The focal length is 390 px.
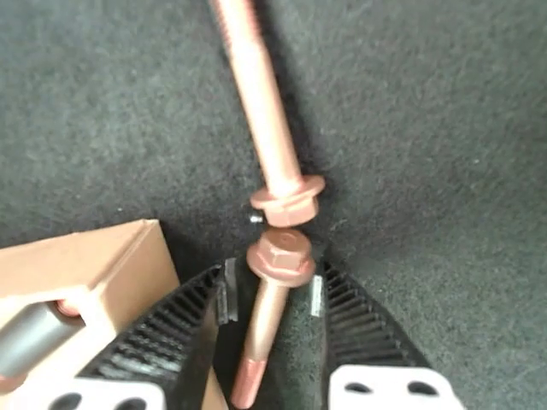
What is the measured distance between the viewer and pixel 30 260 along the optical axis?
12.1cm

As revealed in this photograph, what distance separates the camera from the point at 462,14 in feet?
0.289

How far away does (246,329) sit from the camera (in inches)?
5.77

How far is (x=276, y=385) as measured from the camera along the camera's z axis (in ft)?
0.528

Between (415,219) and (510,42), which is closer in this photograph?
(510,42)

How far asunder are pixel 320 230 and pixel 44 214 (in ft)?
0.311

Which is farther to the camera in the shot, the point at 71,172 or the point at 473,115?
the point at 71,172

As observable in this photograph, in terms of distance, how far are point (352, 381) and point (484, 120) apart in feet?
0.235

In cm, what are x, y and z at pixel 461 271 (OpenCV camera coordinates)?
(5.9, 2.1, 12.1)

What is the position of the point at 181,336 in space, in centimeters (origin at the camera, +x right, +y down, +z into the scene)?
(-2.2, 3.1, 9.1)

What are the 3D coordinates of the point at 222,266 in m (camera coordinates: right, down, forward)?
(-0.017, 0.020, 0.126)

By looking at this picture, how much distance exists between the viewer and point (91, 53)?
0.104 meters

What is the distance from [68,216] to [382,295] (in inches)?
4.32

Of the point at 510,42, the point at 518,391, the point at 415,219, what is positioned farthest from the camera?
the point at 518,391

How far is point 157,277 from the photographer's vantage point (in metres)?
0.122

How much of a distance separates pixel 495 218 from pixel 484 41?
0.049 meters

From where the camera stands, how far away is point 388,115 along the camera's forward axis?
10.1cm

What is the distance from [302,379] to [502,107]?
122 millimetres

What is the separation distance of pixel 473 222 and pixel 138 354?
3.79 inches

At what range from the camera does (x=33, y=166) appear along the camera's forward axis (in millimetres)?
125

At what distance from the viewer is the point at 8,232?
14.0 centimetres

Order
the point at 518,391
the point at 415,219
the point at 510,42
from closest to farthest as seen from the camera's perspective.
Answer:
the point at 510,42 < the point at 415,219 < the point at 518,391

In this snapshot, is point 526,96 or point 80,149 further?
point 80,149
